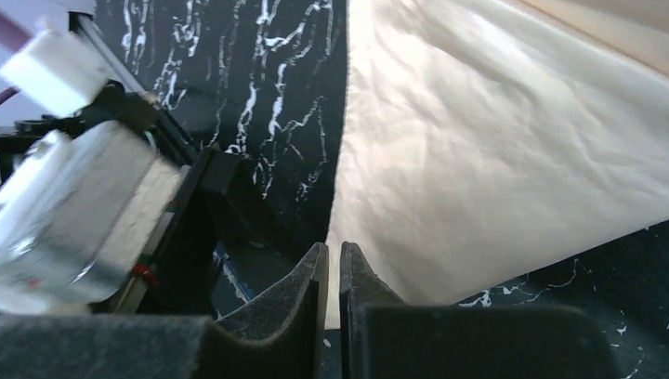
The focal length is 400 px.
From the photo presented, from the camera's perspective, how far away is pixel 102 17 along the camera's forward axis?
0.537 metres

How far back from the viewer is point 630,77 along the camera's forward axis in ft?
0.467

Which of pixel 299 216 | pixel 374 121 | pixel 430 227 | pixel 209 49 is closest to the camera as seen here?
pixel 430 227

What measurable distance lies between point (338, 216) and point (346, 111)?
0.213ft

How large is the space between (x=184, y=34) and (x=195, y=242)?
10.99 inches

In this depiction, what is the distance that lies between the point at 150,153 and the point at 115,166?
1.1cm

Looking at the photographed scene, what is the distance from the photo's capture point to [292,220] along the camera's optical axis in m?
0.303

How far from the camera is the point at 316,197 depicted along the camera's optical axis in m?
0.281

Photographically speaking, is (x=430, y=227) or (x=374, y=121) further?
(x=374, y=121)

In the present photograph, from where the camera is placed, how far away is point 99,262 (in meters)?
0.099

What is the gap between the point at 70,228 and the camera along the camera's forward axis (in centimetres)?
9.5

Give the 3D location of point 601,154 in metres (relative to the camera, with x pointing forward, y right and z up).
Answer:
(0.152, 0.105, 0.014)

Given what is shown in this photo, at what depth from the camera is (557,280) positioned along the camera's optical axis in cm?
17.3

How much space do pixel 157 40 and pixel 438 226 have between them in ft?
1.219

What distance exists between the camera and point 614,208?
152mm

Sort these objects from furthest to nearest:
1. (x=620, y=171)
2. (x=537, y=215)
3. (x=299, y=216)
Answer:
(x=299, y=216)
(x=537, y=215)
(x=620, y=171)

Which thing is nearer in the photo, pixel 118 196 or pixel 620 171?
pixel 118 196

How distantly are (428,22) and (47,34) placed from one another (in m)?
0.159

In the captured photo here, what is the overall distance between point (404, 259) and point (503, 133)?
0.084 meters

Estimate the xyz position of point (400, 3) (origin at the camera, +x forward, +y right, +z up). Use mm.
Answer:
(213, 35, 98)

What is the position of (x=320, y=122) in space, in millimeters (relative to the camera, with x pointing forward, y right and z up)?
(270, -9, 45)

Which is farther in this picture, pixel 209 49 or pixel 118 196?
pixel 209 49

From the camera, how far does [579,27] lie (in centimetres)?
15.6
